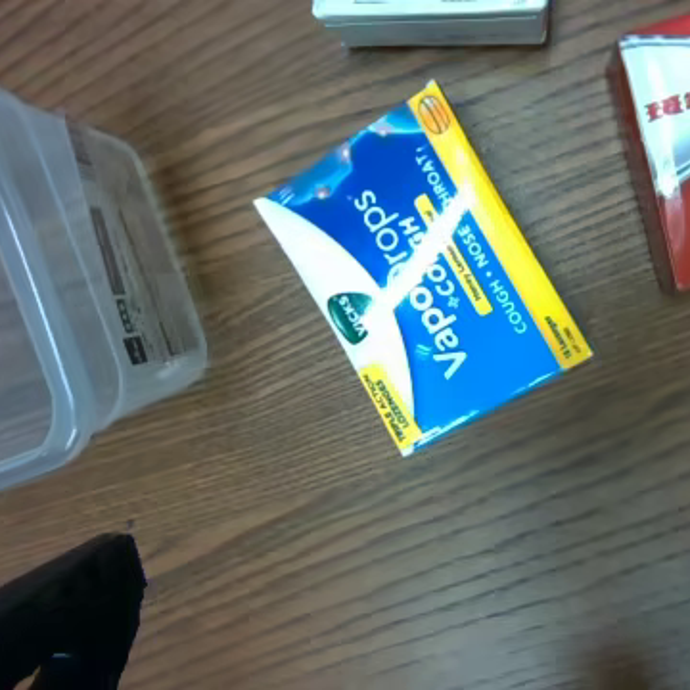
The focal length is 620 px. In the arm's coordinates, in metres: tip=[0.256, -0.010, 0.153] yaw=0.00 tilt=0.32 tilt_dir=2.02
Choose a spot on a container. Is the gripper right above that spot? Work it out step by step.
Container: at (31, 209)
Going straight down, the gripper lands at: (482, 387)
Error right in the image: about -0.132 m
Error up in the image: about 0.061 m
Image right, in the arm's axes = (cos(yaw), sin(yaw)) = (cos(0.00), sin(0.00)) = (1.000, 0.000)
Image up, in the arm's axes = (-sin(yaw), cos(yaw)) = (0.000, 1.000)
Move = error right * image right + error up * image up = -0.132 * (1.000, 0.000) + 0.061 * (0.000, 1.000) = (-0.132, 0.061) m
Goal = tip + move = (0.256, -0.010) + (-0.132, 0.061) = (0.124, 0.051) m
Length of the move = sqrt((-0.132)^2 + 0.061^2) = 0.145 m
Lined up (within 0.02 m)? 0.145 >= 0.02, so no
